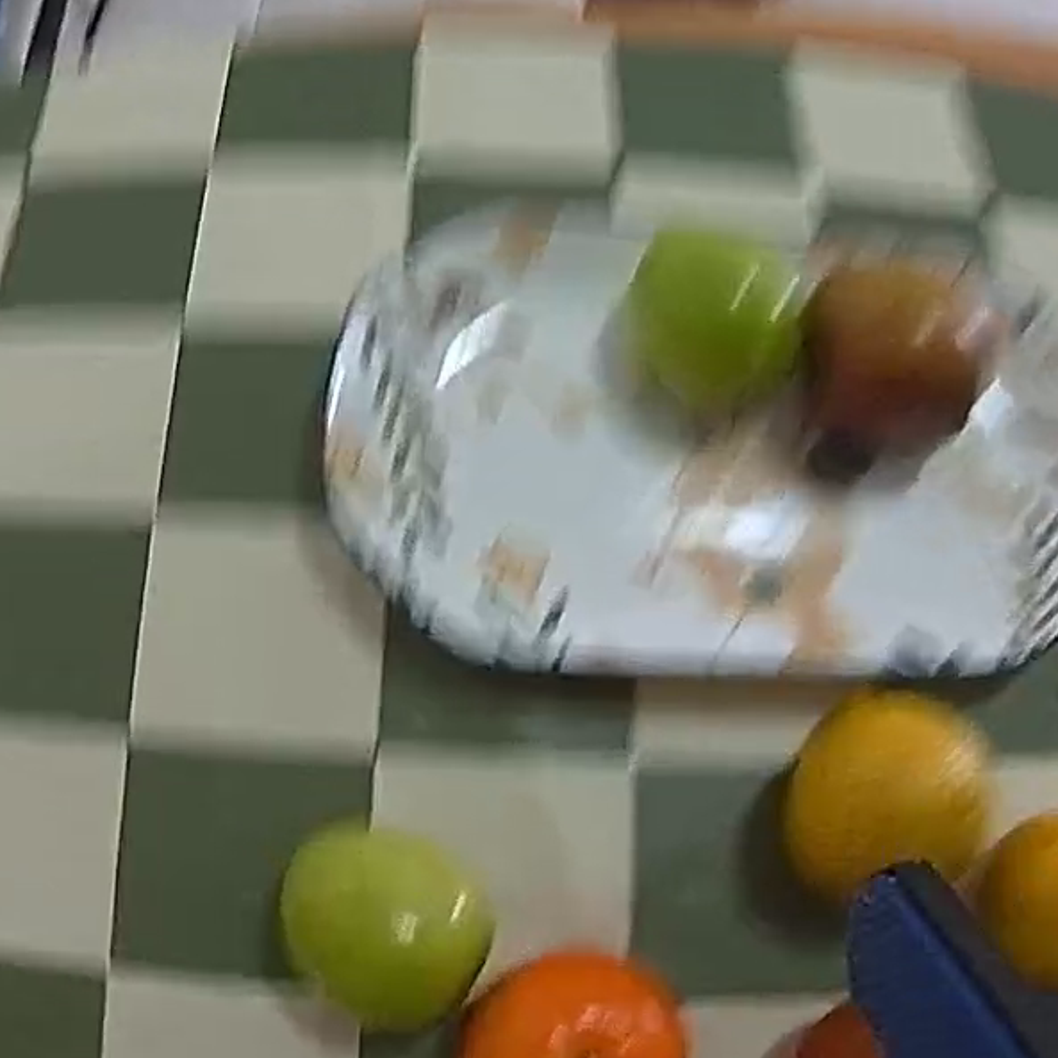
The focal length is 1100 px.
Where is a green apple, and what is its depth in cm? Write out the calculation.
Pixel: (718, 314)
Edges: (626, 304), (799, 341)
Apparent span = sqrt((799 - 626)^2 + (341 - 304)^2) = 177 px
Actual span: about 5.6 cm
Distance = focal length * actual span / apparent span = 1100 * 5.6 / 177 = 34.8 cm
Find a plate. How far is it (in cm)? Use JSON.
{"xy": [477, 570], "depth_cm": 34.3}
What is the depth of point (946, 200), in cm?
39.4
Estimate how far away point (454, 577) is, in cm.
33.8
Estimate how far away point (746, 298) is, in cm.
31.7
